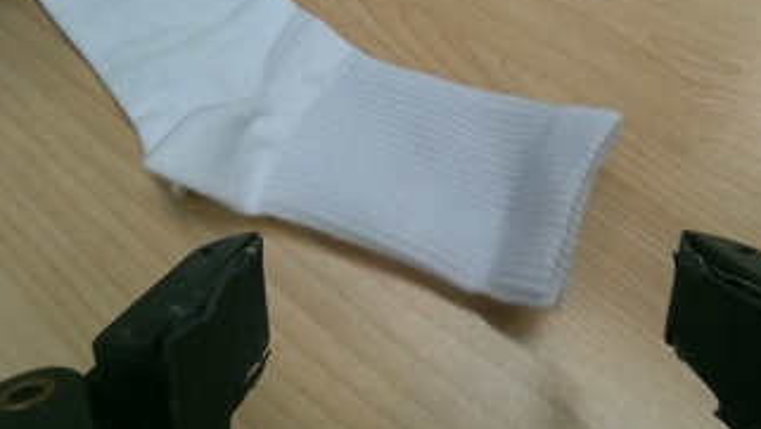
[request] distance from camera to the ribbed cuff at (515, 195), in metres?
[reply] 0.166 metres.
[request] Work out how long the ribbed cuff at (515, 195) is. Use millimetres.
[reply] Best guess, 99 millimetres.
